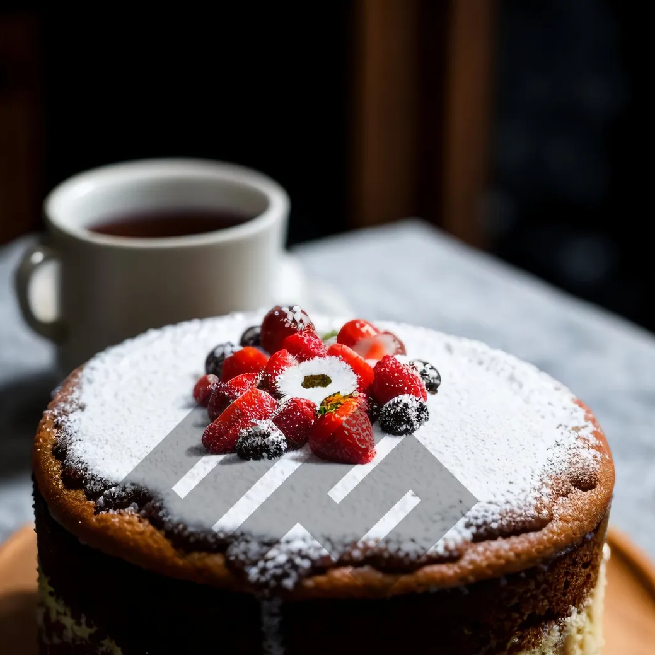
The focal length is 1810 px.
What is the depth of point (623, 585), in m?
0.67
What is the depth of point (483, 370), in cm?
63.2
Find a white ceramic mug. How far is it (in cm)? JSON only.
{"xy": [149, 267], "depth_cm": 73.1}
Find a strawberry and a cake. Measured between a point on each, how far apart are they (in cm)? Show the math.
Strawberry: at (237, 421), depth ≈ 57.2 cm
Cake: at (319, 554), depth ≈ 53.0 cm
Difference across the image ≈ 4.8 cm
Depth difference = 57.2 - 53.0 = 4.2 cm
Total distance = sqrt(difference across the image^2 + depth difference^2) = sqrt(4.8^2 + 4.2^2) = 6.4 cm
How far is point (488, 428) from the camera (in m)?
0.59
